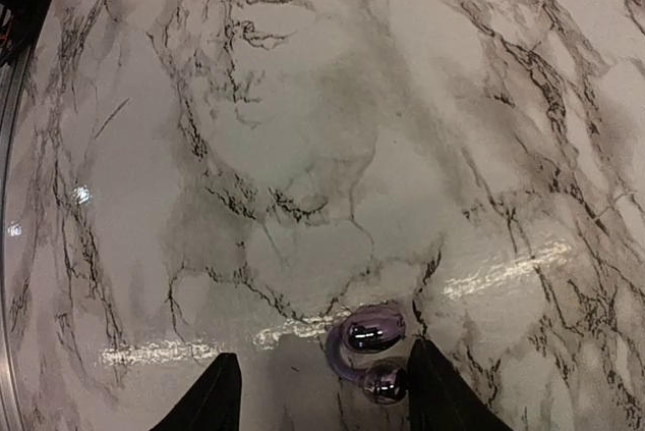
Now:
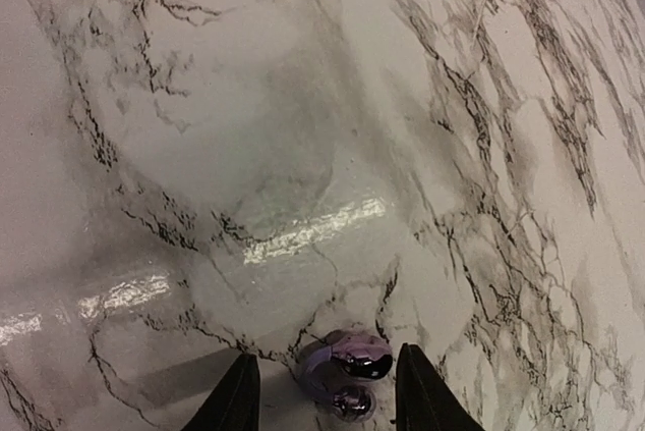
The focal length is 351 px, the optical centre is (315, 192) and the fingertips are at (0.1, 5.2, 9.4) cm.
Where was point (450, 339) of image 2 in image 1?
[508, 340]
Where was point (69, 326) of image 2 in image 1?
[157, 273]
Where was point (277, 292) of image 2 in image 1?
[315, 260]
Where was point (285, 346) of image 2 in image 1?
[316, 312]
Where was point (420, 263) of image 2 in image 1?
[470, 244]
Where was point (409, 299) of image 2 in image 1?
[455, 283]
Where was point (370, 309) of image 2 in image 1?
[407, 288]
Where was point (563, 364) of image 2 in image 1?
out of view
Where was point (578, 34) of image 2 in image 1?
out of view
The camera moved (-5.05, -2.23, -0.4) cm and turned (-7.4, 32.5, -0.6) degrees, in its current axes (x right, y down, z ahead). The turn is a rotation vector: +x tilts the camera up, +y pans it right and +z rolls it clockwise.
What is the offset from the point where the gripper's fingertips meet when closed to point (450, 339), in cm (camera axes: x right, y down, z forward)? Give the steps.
Same point in image 1: (508, 340)
Lens distortion: noticeable, but triangulation still works here
With the camera's turn undone = (508, 340) rotated by (7.4, -32.5, 0.6) degrees = (288, 275)
Parallax in x = 288 - 450 = -162 px
Pixels from centre = 288 - 315 = -27 px
Depth = (focal length * move right - pixels from centre * move ahead) / parallax = (351 * (-5.05) - (-27) * (-0.4)) / (-162) = (-1772.55 - 10.8) / (-162) = -1783.35 / (-162) = 11.0 cm
Right of the camera ≈ 4.8 cm
Down from the camera ≈ 5.1 cm
Offset = (right, down, depth) - fingertips = (4.8, 5.1, 11.0) - (0.1, 5.2, 9.4) = (4.7, -0.1, 1.6) cm
Would closing now pinch that exact spot? maybe
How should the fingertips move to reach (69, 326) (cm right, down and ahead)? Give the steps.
Same point in image 1: (157, 273)
Lens distortion: too large to triangulate
Estimated depth ≈ 8.2 cm
Right of the camera ≈ -7.3 cm
Down from the camera ≈ 4.0 cm
Offset = (right, down, depth) - fingertips = (-7.3, 4.0, 8.2) - (0.1, 5.2, 9.4) = (-7.4, -1.2, -1.2) cm
Would closing now pinch that exact spot? no
